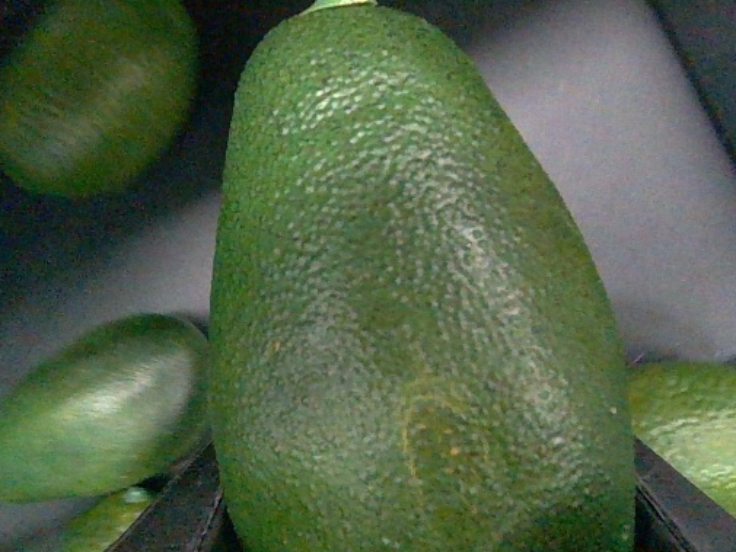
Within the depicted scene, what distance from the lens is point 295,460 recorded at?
0.199 feet

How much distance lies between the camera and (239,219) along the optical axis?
67 mm

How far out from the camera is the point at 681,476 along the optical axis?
0.075 m

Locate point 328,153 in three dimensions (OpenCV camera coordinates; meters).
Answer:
(-0.004, -0.013, 0.063)

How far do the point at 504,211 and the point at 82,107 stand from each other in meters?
0.174

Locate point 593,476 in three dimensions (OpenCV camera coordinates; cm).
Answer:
(2.4, 2.1, 6.0)

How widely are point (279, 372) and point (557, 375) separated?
2.9 cm

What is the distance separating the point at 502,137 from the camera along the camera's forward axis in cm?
6.7

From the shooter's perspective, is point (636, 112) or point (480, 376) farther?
point (636, 112)

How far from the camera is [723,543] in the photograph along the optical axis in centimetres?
6.4

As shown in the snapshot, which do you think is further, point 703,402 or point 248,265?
point 703,402

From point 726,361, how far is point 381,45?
22.9 centimetres

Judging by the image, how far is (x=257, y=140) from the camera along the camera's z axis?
0.223 feet

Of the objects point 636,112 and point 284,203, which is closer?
point 284,203

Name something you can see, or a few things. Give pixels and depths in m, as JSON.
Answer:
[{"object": "dark green avocado", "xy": [417, 340], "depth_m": 0.059}]

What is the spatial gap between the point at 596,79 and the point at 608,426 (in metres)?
0.207

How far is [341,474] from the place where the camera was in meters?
0.059

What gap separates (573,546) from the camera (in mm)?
60
